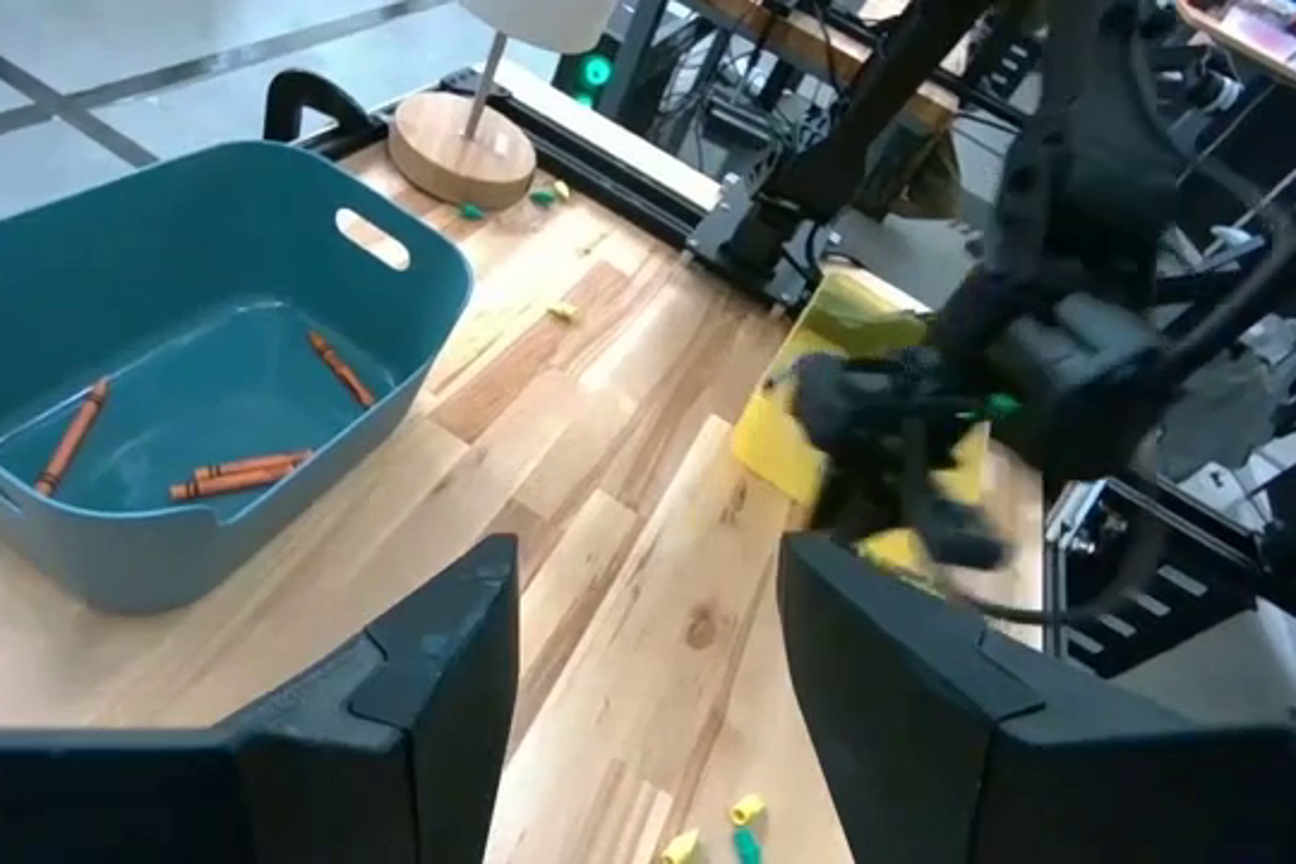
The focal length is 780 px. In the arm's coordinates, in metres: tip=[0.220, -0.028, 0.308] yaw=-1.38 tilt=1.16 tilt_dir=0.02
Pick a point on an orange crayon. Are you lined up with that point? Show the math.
Orange crayon: at (61, 466)
Spot straight below the gripper: below the image
Gap right in the image ≈ -0.202 m
Gap up in the image ≈ 0.222 m
Image right, in the arm's axes = (cos(yaw), sin(yaw)) = (cos(-1.38), sin(-1.38)) = (0.190, -0.982)
Image up, in the arm's axes = (-sin(yaw), cos(yaw)) = (0.982, 0.190)
Move = gap right × image right + gap up × image up = -0.202 × (0.190, -0.982) + 0.222 × (0.982, 0.190) = (0.180, 0.241) m
Target = tip + move = (0.220, -0.028) + (0.180, 0.241) = (0.400, 0.213) m
Length of the move = √(0.180² + 0.241²) = 0.301 m
Lined up (within 0.02 m)? 0.301 ≥ 0.02, so no
